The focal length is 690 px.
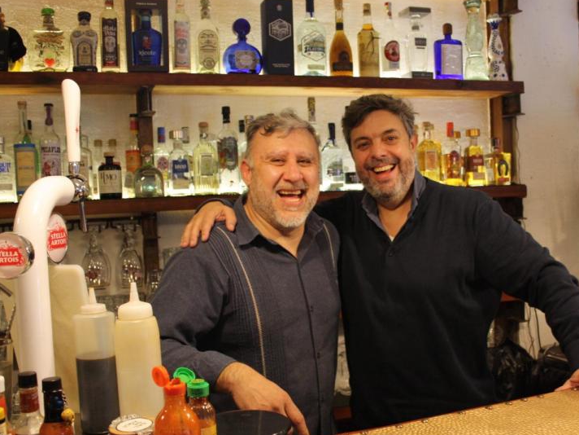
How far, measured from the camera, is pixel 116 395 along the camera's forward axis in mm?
1188

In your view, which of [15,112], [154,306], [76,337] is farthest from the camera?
[15,112]

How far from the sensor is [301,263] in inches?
70.0

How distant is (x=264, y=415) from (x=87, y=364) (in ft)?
1.02

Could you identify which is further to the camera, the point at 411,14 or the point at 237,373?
the point at 411,14

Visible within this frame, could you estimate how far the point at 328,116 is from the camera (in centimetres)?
309

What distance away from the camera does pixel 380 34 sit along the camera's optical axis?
10.2 feet

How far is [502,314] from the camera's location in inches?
128

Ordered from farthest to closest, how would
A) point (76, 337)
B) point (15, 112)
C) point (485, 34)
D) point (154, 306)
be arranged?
point (485, 34), point (15, 112), point (154, 306), point (76, 337)

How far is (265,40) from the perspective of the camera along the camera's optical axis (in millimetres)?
2717

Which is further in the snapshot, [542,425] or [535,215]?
[535,215]

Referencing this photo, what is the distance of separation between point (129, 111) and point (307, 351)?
1501mm

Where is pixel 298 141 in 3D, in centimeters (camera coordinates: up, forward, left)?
(20, 178, -2)

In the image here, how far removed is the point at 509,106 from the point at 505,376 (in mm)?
1269

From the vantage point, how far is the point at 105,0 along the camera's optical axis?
2.58m

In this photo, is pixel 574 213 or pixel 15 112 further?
pixel 574 213

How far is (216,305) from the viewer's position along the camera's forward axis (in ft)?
5.39

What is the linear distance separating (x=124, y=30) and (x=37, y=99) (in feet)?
1.44

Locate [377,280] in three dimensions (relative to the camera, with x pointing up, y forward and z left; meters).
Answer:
(-0.17, 1.88, -0.24)

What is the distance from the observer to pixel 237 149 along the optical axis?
2.84 m

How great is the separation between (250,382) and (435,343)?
0.66m

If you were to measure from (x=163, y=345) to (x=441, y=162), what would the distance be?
1.93m

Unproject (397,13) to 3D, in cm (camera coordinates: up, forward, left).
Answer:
(94, 317, -50)
